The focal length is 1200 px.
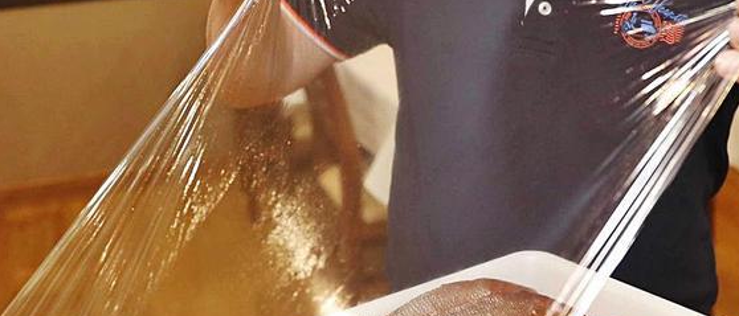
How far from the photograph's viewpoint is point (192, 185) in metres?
1.21

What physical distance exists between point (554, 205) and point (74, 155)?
3.80 metres

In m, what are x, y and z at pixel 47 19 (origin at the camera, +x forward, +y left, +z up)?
(4.51, 1.17, 0.51)

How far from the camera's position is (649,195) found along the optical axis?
103cm

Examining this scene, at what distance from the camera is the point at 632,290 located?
1.20 m

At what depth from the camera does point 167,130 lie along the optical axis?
4.10 ft

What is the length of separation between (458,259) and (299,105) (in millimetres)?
247

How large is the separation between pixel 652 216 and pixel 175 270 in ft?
1.69

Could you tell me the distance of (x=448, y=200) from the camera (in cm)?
114

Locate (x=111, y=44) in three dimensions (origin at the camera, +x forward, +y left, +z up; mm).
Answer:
(4585, 952, 425)

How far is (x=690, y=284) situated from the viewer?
4.37 feet

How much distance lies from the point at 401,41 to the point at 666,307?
38 cm

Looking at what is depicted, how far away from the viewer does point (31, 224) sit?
170 inches

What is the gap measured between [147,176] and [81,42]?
347 centimetres

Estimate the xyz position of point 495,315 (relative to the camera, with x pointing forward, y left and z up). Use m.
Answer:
(1.05, -0.11, -0.14)

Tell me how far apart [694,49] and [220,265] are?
0.48 meters

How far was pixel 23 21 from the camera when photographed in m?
4.49

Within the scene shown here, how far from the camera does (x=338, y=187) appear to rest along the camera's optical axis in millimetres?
1178

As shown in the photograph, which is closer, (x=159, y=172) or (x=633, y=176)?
(x=633, y=176)
